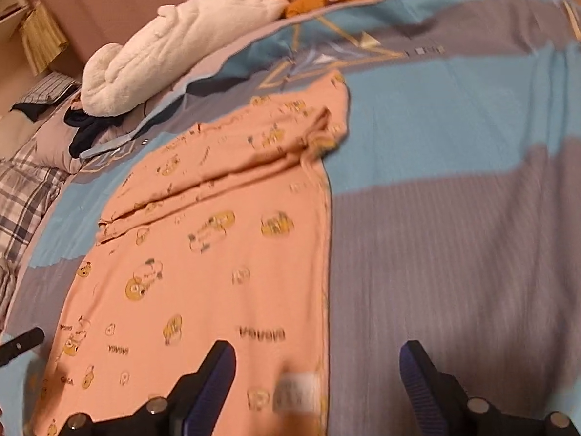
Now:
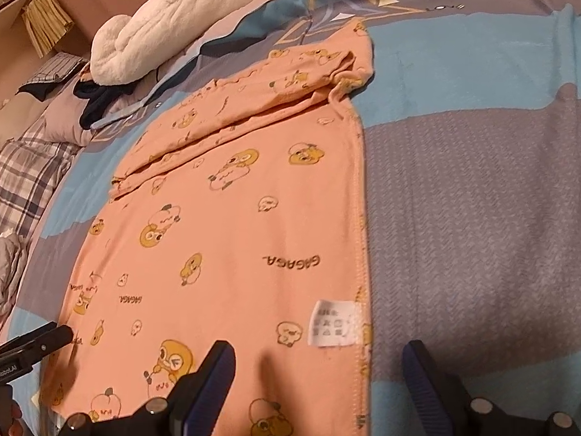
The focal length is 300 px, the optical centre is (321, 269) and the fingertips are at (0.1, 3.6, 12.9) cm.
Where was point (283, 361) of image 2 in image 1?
[253, 421]
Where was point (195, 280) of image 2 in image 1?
[176, 342]
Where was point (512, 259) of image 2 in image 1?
[458, 342]
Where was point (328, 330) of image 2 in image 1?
[290, 399]
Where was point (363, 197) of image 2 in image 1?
[326, 274]
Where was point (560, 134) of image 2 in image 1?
[523, 203]
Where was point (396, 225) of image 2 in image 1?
[354, 303]
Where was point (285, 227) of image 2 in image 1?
[256, 299]
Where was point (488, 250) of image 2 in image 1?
[437, 332]
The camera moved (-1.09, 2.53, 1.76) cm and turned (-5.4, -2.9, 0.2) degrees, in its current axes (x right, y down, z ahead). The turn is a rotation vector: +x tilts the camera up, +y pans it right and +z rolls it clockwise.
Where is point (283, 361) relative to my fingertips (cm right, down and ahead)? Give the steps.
Same point in image 1: (253, 421)
Lens distortion: too large to triangulate
Depth by eye: about 13.2 cm
Right of the camera: about -1.8 cm
Down from the camera: about 4.2 cm
From the fingertips = (right, down, depth) - fingertips = (-1.8, 4.2, 13.2) - (0.1, 3.6, 12.9) = (-1.9, 0.6, 0.3) cm
Between the fingers? yes
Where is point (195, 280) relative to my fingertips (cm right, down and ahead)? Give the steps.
Same point in image 1: (176, 342)
Lens distortion: too large to triangulate
Depth by eye: about 17.6 cm
Right of the camera: about -7.9 cm
Down from the camera: about 0.7 cm
From the fingertips = (right, down, depth) - fingertips = (-7.9, 0.7, 17.6) - (0.1, 3.6, 12.9) = (-8.0, -2.9, 4.7) cm
Between the fingers? no
